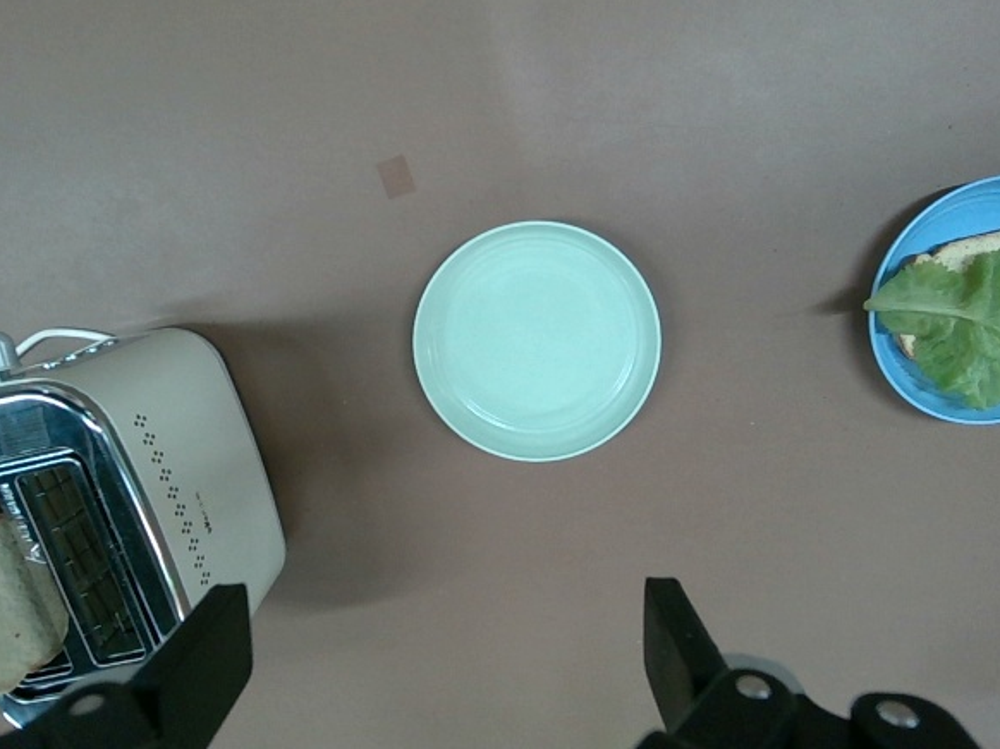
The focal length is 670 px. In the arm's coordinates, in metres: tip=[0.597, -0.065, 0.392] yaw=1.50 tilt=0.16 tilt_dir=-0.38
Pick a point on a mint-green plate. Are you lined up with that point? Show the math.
Mint-green plate: at (535, 341)
Where the gripper would land: (504, 304)
Gap right in the image ≈ 0.025 m
Gap up in the image ≈ -0.031 m
Image right, in the arm's axes = (cos(yaw), sin(yaw)) = (cos(1.50), sin(1.50)) = (0.071, 0.997)
Image up, in the arm's axes = (-sin(yaw), cos(yaw)) = (-0.997, 0.071)
Move = gap right × image right + gap up × image up = 0.025 × (0.071, 0.997) + (-0.031) × (-0.997, 0.071) = (0.033, 0.023) m
Goal = tip + move = (0.597, -0.065) + (0.033, 0.023) = (0.630, -0.042) m
Length of the move = √(0.033² + 0.023²) = 0.040 m
Lined up (within 0.02 m)? 0.040 ≥ 0.02, so no
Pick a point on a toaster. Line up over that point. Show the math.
Toaster: at (115, 449)
Where the gripper would land: (504, 304)
Gap right in the image ≈ -0.232 m
Gap up in the image ≈ -0.056 m
Image right, in the arm's axes = (cos(yaw), sin(yaw)) = (cos(1.50), sin(1.50)) = (0.071, 0.997)
Image up, in the arm's axes = (-sin(yaw), cos(yaw)) = (-0.997, 0.071)
Move = gap right × image right + gap up × image up = -0.232 × (0.071, 0.997) + (-0.056) × (-0.997, 0.071) = (0.039, -0.235) m
Goal = tip + move = (0.597, -0.065) + (0.039, -0.235) = (0.636, -0.300) m
Length of the move = √(0.039² + (-0.235)²) = 0.238 m
Lined up already (within 0.02 m)? 0.238 ≥ 0.02, so no
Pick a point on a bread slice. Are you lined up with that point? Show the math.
Bread slice: at (0, 603)
Where the gripper would land: (504, 304)
Gap right in the image ≈ -0.311 m
Gap up in the image ≈ -0.152 m
Image right, in the arm's axes = (cos(yaw), sin(yaw)) = (cos(1.50), sin(1.50)) = (0.071, 0.997)
Image up, in the arm's axes = (-sin(yaw), cos(yaw)) = (-0.997, 0.071)
Move = gap right × image right + gap up × image up = -0.311 × (0.071, 0.997) + (-0.152) × (-0.997, 0.071) = (0.129, -0.321) m
Goal = tip + move = (0.597, -0.065) + (0.129, -0.321) = (0.726, -0.386) m
Length of the move = √(0.129² + (-0.321)²) = 0.346 m
Lined up (within 0.02 m)? 0.346 ≥ 0.02, so no
